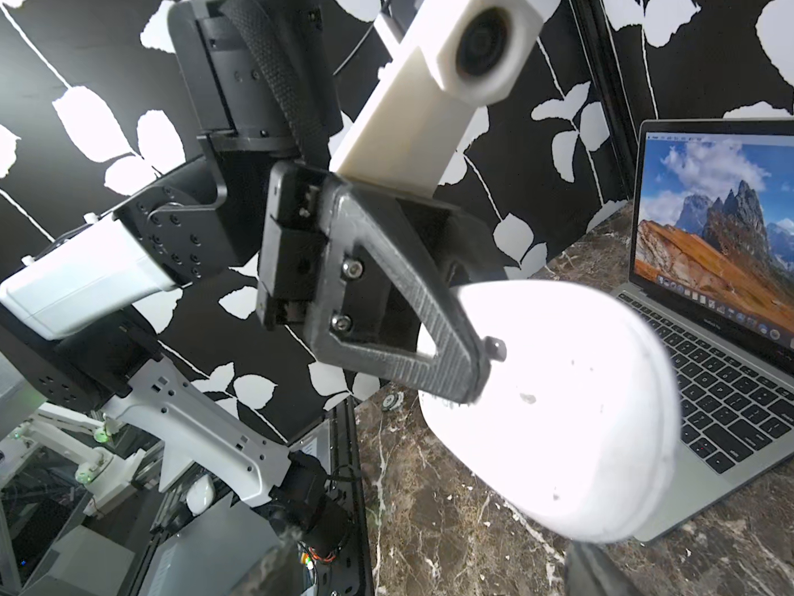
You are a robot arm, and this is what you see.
Shift the hand to face the smooth white oval wireless mouse located at (566, 415): how much over and up or down? Answer in cm. Positive means right and up.
(+3.0, +3.7)
